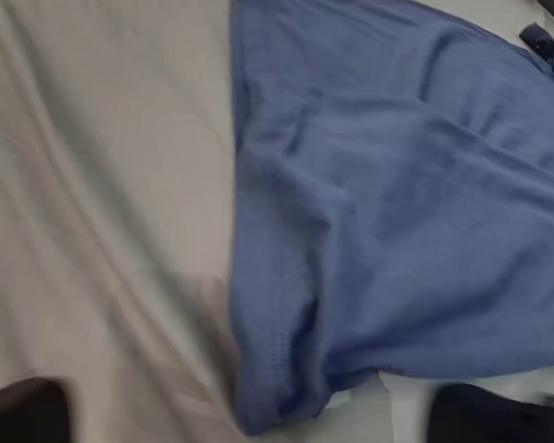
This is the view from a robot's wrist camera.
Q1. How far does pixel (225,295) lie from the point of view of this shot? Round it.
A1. 14 centimetres.

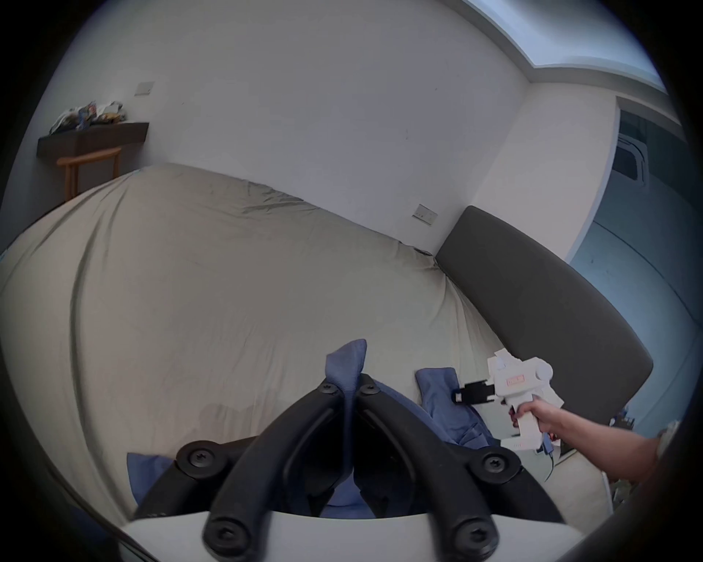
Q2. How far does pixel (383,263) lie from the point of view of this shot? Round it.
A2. 91 centimetres.

